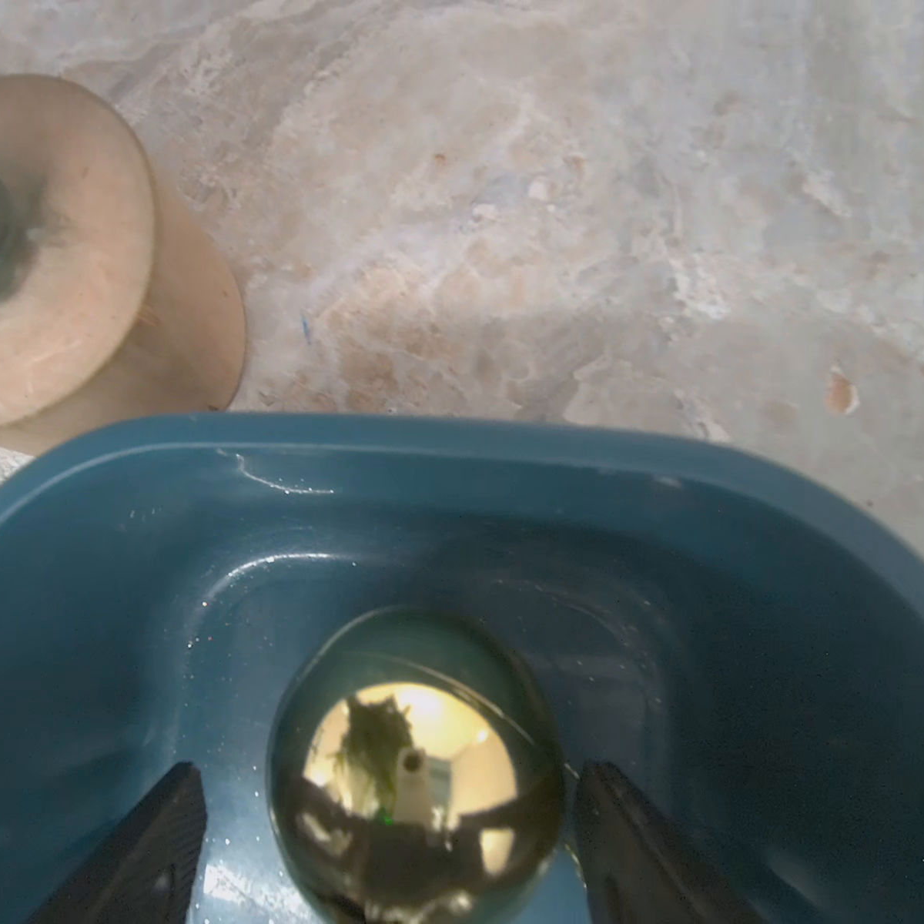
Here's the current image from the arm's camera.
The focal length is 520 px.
[request] to reach the pale gold bauble @ (417,761) the gripper should move how much each direction in its frame
Give it in centimetres.
[reply] Right 0.4 cm, up 1.1 cm, back 0.4 cm.
